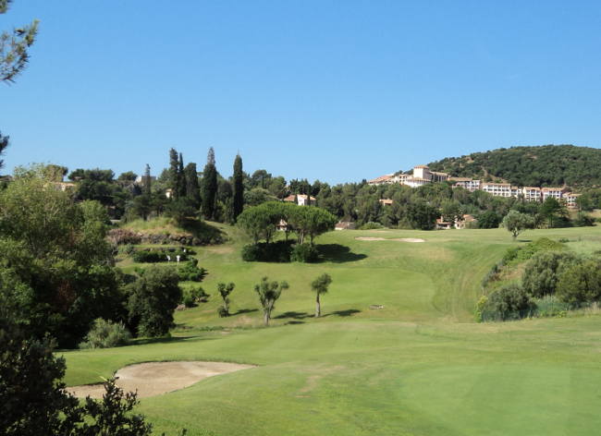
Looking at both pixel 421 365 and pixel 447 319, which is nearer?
pixel 421 365

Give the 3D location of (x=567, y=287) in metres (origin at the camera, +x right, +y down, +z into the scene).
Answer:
(19.92, 5.21, 38.62)

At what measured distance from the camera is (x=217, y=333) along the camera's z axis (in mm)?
39656

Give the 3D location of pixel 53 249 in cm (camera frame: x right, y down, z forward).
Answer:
(-1732, 223, 3622)

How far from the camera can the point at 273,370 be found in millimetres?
19875

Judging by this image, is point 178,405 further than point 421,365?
No

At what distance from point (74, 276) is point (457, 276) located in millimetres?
43754

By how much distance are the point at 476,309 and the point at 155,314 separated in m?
26.7

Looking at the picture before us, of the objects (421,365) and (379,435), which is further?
(421,365)

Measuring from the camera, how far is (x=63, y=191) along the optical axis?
38.3 metres

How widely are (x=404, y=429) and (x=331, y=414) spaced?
2219 mm

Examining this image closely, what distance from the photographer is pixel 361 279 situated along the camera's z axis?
214ft

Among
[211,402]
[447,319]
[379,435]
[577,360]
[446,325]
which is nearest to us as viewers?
[379,435]

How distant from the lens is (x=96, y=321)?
108 ft

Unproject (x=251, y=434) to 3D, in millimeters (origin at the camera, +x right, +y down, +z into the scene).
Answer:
(-1080, 4823, 11508)

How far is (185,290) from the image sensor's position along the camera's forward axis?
2405 inches

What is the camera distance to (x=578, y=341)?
955 inches

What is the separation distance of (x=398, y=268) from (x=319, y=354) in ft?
149

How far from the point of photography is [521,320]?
121 ft

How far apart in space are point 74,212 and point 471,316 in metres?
34.0

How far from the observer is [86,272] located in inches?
1455

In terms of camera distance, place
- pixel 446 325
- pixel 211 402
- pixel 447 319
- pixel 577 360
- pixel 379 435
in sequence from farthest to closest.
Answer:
pixel 447 319
pixel 446 325
pixel 577 360
pixel 211 402
pixel 379 435

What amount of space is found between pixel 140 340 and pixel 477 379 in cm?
2498
